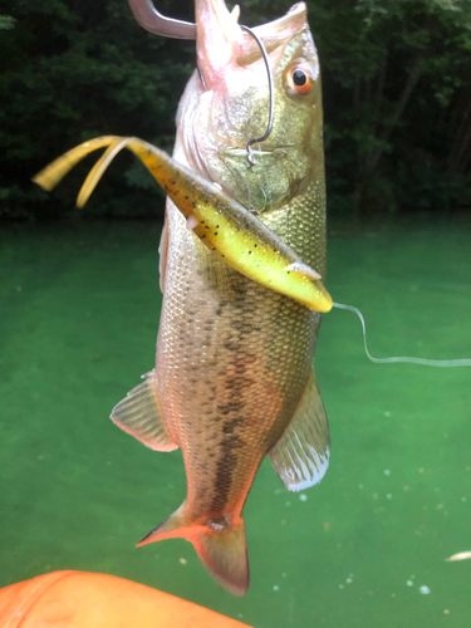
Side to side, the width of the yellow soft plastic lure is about 17 millimeters.
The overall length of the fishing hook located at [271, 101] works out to 56 millimeters.
